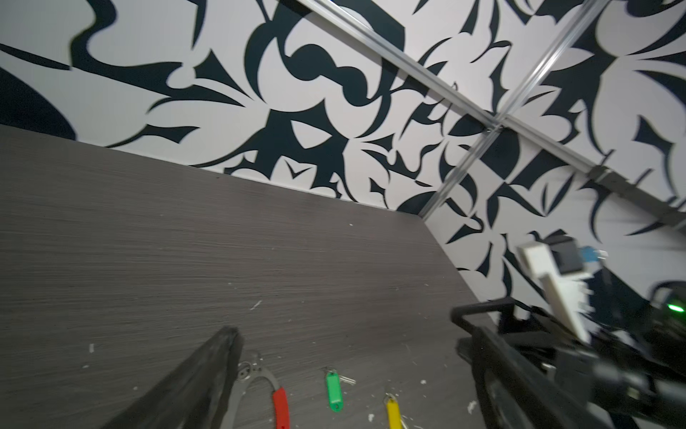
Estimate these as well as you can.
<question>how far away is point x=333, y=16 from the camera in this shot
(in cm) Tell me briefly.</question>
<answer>The estimated depth of point x=333, y=16 from the camera is 48.4cm.</answer>
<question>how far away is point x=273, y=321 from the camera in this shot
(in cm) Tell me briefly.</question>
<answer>The estimated depth of point x=273, y=321 from the camera is 39.7cm.</answer>
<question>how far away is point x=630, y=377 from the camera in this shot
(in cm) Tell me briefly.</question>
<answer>The estimated depth of point x=630, y=377 from the camera is 20.9cm.</answer>
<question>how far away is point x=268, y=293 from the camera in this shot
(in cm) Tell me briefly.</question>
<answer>The estimated depth of point x=268, y=293 from the camera is 42.7cm.</answer>
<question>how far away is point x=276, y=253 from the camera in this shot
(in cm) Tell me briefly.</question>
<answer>The estimated depth of point x=276, y=253 from the camera is 50.0cm.</answer>
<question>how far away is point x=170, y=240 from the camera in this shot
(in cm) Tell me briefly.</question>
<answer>The estimated depth of point x=170, y=240 from the camera is 41.1cm.</answer>
